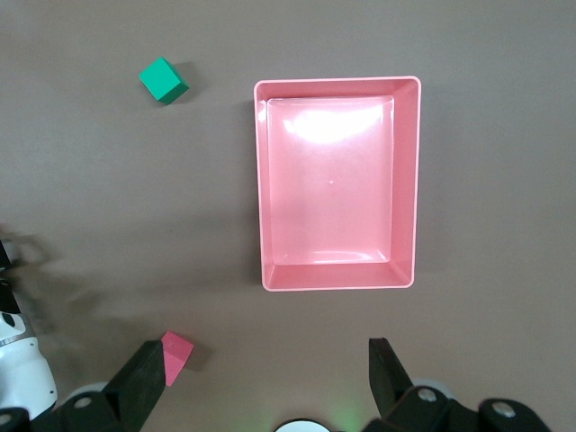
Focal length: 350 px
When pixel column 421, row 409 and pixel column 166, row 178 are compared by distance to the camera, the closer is pixel column 421, row 409.
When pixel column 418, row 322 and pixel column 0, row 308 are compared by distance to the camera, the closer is pixel column 0, row 308.
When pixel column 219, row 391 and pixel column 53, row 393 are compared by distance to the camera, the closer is pixel column 53, row 393.
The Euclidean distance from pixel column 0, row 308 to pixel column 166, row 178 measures 320 mm.
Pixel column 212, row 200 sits 632 mm from the camera.
